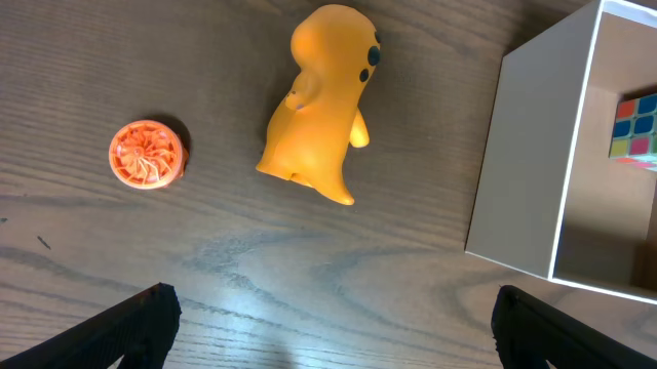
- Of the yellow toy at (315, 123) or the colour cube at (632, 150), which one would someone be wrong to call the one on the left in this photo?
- The colour cube
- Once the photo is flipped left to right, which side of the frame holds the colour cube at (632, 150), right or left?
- Left
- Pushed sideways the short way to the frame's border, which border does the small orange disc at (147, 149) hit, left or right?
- Left
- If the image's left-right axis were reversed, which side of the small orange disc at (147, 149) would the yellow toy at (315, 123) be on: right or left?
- Left
